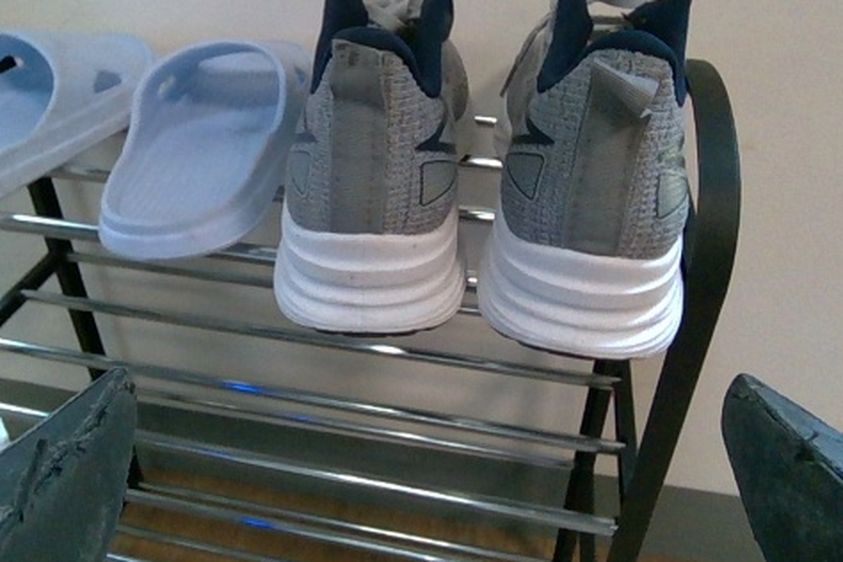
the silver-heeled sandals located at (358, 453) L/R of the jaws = No silver-heeled sandals in view.
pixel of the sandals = (187, 146)
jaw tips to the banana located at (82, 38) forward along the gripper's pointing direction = Not visible.
